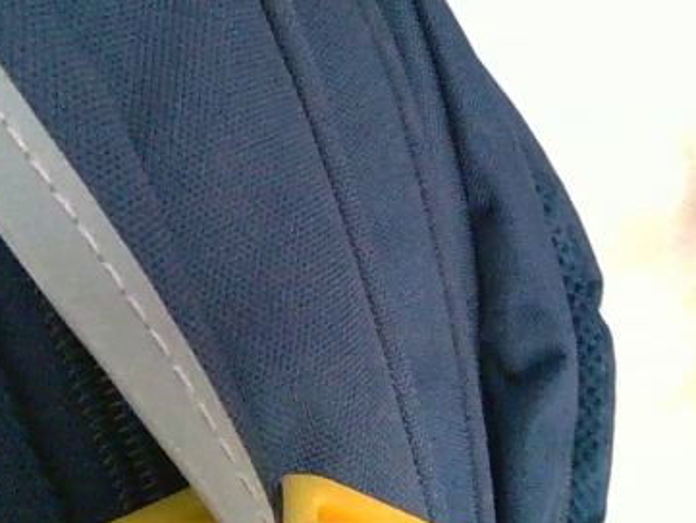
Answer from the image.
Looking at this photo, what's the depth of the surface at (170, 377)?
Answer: 6.9 centimeters
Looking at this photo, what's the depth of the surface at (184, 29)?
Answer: 9.2 centimeters
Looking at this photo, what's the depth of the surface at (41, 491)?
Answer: 8.6 centimeters
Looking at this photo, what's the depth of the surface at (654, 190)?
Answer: 29.4 centimeters
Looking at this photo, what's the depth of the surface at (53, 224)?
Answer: 6.5 centimeters
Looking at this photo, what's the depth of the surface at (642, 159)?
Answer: 29.0 centimeters
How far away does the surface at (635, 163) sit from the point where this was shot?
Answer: 28.8 centimeters
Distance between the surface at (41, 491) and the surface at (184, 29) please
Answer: 5.8 centimeters
